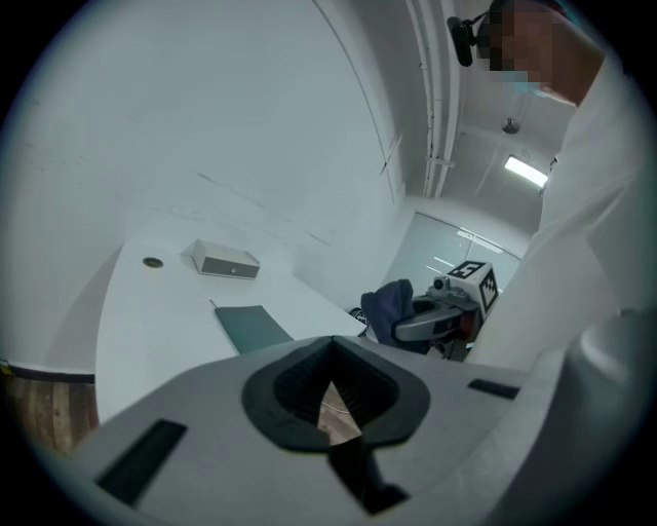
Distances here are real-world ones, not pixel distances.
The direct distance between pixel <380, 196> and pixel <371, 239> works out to 0.6 metres.
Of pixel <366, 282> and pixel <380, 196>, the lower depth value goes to pixel <380, 196>.
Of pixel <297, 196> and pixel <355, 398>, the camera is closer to pixel <355, 398>.
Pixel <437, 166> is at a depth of 1.8 metres.
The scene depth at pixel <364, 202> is 1.5 metres.
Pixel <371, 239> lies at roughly 2.0 metres from the camera.
